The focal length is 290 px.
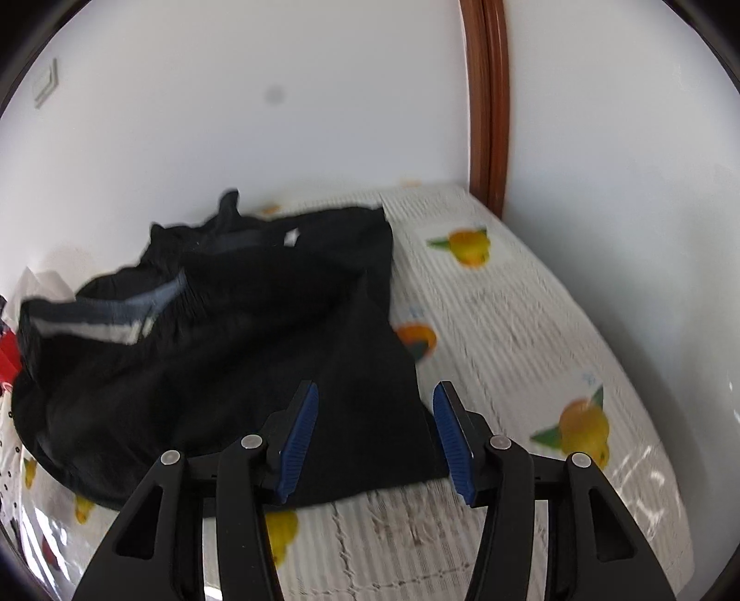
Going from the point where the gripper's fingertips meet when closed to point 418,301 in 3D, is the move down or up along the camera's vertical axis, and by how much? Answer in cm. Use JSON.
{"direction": "up", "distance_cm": 4.7}

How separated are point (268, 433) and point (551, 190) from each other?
415mm

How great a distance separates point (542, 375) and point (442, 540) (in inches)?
5.65

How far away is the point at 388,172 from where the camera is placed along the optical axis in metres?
0.446

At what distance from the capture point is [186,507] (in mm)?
47

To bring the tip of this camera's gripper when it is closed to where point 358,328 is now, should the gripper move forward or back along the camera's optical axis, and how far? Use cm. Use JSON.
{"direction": "forward", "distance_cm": 8.4}

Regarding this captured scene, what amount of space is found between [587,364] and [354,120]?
454mm

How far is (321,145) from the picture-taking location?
406 mm

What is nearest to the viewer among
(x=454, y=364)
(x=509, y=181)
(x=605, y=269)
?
(x=454, y=364)

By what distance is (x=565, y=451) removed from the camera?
15.0cm

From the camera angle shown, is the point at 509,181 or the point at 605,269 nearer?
the point at 605,269

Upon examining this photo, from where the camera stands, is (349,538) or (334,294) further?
(334,294)

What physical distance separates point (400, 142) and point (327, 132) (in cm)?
12.1

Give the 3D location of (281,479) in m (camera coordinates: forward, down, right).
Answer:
(0.062, 0.043, -0.024)

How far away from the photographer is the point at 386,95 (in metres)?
0.355

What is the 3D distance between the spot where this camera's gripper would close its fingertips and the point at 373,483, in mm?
70

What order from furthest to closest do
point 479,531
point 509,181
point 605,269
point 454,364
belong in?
point 509,181
point 605,269
point 454,364
point 479,531

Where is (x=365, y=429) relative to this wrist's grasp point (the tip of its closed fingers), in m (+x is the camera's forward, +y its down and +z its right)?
(0.040, 0.037, -0.007)

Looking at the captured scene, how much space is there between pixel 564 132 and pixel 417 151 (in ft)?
0.817

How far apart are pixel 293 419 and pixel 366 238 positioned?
256mm

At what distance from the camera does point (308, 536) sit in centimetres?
13.4

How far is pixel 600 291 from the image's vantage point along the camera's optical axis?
0.892ft

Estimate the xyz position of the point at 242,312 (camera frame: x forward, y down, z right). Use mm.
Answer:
(211, -1, -106)

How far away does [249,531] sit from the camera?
1.65 inches

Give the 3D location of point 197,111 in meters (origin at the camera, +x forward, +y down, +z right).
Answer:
(0.327, -0.348, -0.306)

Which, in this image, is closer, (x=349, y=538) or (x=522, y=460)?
(x=522, y=460)

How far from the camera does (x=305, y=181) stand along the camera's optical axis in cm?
44.5
